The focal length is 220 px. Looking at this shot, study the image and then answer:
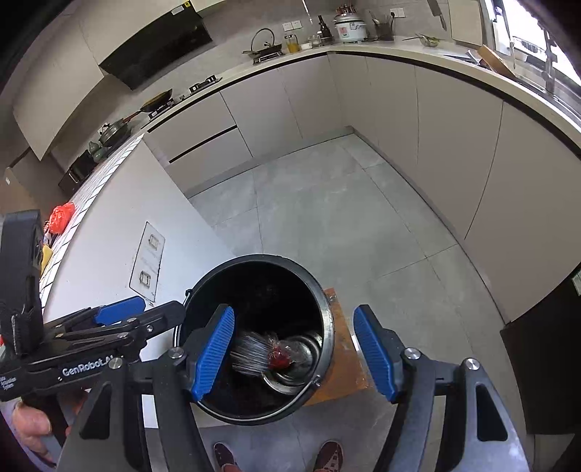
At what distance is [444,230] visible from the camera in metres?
0.974

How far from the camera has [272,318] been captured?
0.414 m

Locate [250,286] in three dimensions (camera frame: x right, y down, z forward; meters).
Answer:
(-0.069, 0.060, 0.359)

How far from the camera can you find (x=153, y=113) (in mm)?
1392

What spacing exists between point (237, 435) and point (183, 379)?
40.18 inches

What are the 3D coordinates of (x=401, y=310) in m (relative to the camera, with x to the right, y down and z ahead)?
(0.460, 0.259, 0.849)

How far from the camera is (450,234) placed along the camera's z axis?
94.9 centimetres

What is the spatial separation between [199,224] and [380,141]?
4.054 feet

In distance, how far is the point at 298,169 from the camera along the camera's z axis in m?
1.633

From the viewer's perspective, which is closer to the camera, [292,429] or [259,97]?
[292,429]

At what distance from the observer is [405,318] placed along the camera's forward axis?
822 mm

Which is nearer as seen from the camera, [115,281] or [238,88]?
[115,281]

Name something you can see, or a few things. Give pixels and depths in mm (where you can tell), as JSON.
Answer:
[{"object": "red mesh ball", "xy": [61, 215]}, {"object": "wooden board", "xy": [341, 363], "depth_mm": 419}, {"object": "yellow sponge", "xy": [45, 254]}, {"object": "scourer", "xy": [249, 354], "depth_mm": 384}, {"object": "bucket", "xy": [254, 260], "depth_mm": 328}, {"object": "red bag", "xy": [279, 357]}]

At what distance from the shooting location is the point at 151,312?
12.6cm

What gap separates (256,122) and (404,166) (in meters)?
1.133

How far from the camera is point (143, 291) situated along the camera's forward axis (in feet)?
1.265

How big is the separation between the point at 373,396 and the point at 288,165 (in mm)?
1647

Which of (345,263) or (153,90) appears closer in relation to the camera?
(345,263)
